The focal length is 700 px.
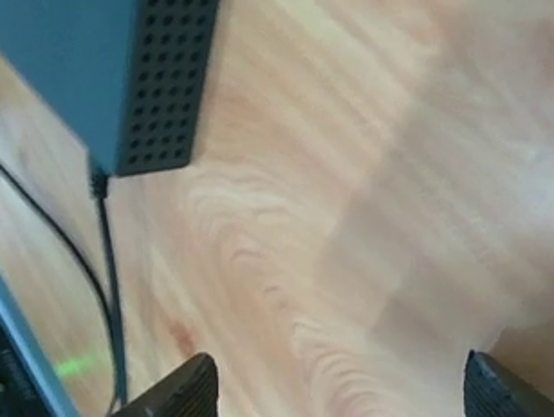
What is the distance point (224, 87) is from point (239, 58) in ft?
0.04

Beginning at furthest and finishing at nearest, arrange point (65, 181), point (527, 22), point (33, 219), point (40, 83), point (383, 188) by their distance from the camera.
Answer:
1. point (33, 219)
2. point (65, 181)
3. point (40, 83)
4. point (383, 188)
5. point (527, 22)

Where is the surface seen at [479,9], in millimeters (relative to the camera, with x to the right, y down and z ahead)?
(38, -37, 131)

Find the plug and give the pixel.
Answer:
(101, 185)

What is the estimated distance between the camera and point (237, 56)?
19.1cm

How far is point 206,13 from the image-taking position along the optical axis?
0.19m

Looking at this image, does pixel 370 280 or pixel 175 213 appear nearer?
pixel 370 280

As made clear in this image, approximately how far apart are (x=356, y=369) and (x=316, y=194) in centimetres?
4.5

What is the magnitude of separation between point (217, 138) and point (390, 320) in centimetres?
7.6

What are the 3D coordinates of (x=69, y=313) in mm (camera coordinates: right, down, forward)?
(-91, 47, 317)

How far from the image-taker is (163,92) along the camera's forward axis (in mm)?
196

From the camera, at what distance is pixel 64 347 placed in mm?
332

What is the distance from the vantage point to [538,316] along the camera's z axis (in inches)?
5.12

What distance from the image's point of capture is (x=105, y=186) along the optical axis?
0.784 ft

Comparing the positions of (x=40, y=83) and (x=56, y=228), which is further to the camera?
(x=56, y=228)

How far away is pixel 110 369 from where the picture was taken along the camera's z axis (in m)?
0.29

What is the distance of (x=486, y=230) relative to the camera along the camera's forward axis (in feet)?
0.45
